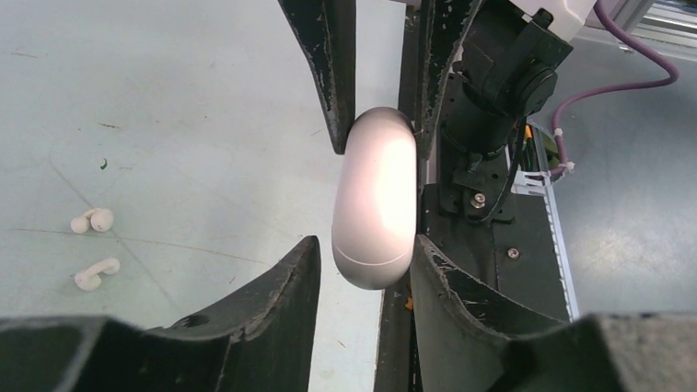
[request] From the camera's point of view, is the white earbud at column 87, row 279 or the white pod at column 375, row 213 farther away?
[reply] white earbud
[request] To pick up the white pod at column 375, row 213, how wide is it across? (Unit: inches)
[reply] 0.9
